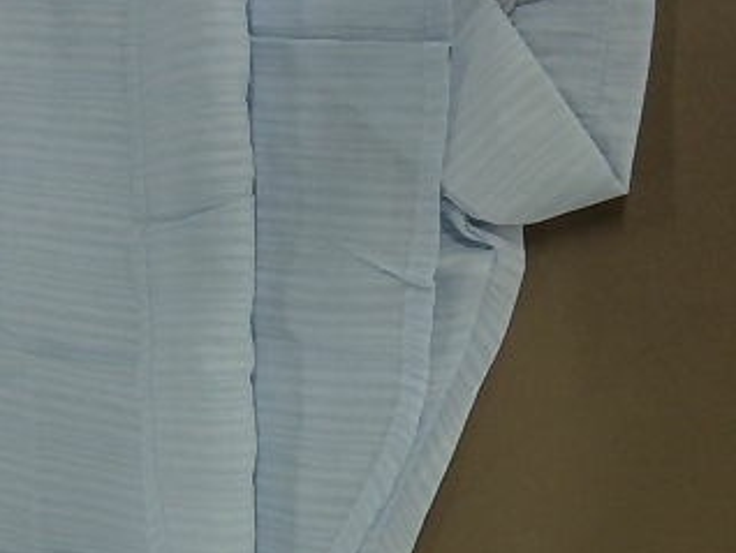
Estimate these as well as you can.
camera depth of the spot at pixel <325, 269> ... 36.4 cm.
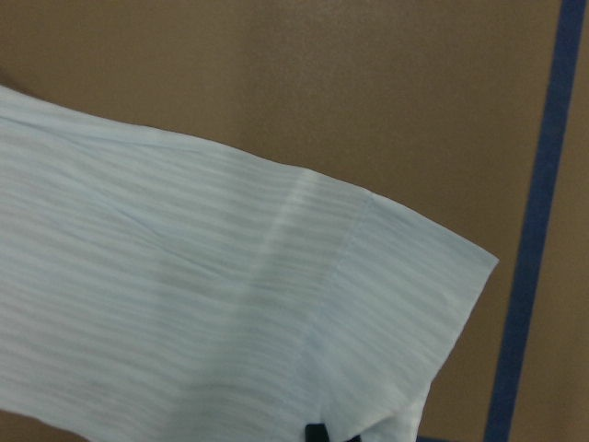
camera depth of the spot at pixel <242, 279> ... 16.6 cm.
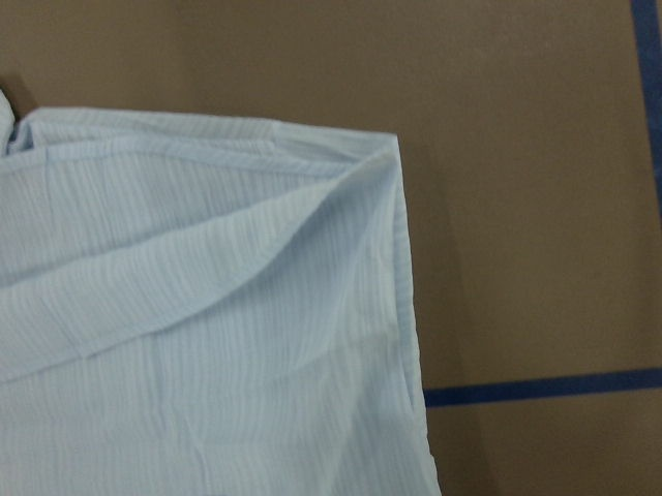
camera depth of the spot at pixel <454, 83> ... 22.4 cm.
